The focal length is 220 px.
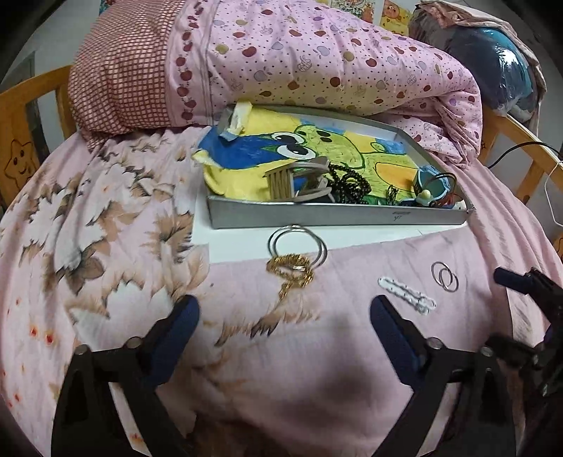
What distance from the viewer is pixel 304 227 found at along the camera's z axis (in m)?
0.19

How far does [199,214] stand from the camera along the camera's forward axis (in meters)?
0.19

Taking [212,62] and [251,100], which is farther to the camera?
[251,100]

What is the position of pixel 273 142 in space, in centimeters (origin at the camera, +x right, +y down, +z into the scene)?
(-1.3, -13.6, 29.3)

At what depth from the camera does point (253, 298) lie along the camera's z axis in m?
0.14

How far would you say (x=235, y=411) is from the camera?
88mm

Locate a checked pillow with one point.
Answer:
[120,74]

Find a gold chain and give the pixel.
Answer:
[292, 272]

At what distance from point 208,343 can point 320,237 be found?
126 mm

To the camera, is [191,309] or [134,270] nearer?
[191,309]

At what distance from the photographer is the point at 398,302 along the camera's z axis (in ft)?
0.49

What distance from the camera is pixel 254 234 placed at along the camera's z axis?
0.18 metres

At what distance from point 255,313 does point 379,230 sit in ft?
0.48

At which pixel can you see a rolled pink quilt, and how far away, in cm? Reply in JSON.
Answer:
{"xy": [317, 60], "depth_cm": 23.4}

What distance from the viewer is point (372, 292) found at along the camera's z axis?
15.5 centimetres

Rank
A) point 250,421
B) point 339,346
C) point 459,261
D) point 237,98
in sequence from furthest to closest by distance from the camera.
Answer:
point 237,98 > point 459,261 > point 339,346 > point 250,421

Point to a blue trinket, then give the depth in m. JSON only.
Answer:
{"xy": [431, 185], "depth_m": 0.247}

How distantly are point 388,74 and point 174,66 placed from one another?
32.9cm

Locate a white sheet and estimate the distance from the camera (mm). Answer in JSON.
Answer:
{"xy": [246, 243], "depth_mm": 176}

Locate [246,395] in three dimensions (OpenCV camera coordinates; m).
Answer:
(-0.020, 0.089, 0.096)

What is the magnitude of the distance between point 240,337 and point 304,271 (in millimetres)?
69

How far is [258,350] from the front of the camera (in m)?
0.12

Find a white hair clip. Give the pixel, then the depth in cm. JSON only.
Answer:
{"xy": [406, 294], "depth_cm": 15.5}
